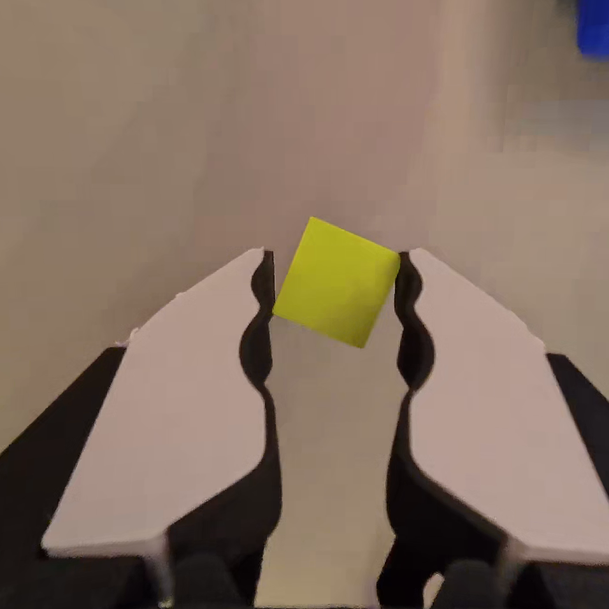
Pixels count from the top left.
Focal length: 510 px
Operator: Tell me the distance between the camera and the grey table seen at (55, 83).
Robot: 24.1 cm
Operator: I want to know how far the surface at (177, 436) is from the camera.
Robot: 7.7 cm
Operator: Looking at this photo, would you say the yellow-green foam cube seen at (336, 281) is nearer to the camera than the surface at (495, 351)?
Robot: no
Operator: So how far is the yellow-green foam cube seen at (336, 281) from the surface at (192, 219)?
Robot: 14.6 cm
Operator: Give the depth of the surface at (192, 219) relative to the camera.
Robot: 25.1 cm
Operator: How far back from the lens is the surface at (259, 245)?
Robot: 25.4 cm
